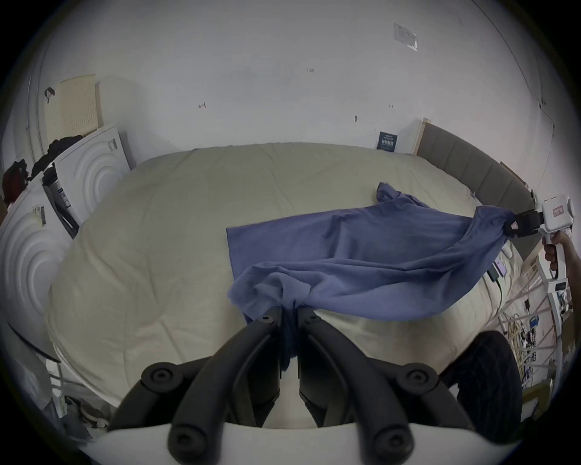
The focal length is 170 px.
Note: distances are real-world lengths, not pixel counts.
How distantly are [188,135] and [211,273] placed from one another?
1044mm

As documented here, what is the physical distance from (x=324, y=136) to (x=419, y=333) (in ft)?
3.792

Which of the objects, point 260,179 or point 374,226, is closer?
point 374,226

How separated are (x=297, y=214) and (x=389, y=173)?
549 millimetres

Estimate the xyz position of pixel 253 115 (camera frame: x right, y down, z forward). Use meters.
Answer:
(-0.228, -0.712, 0.870)

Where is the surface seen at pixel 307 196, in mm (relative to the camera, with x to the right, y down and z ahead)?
(47, -104, 485)

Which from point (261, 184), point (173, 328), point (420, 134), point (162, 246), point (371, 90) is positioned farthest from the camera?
point (420, 134)

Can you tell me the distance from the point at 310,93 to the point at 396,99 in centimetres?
64.9

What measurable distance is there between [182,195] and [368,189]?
2.035 ft

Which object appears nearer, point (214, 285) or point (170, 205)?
point (214, 285)

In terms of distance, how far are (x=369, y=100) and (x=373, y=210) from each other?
0.980 metres

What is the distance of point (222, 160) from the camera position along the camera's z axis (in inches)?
26.86

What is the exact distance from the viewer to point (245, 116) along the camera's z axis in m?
0.867

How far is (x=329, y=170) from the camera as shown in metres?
0.632

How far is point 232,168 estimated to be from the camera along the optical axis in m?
0.619

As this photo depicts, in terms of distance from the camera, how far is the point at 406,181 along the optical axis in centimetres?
63.3

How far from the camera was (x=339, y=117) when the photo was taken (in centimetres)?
93.7

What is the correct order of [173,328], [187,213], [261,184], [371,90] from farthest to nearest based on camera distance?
[371,90] → [261,184] → [187,213] → [173,328]

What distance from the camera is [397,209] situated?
42.7 cm

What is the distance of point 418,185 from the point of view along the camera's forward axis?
24.64 inches

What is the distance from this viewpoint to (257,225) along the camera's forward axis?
0.366 metres

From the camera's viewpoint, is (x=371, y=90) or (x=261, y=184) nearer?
(x=261, y=184)

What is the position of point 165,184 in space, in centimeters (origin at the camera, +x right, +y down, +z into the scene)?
(-48.6, -18.8, 53.5)
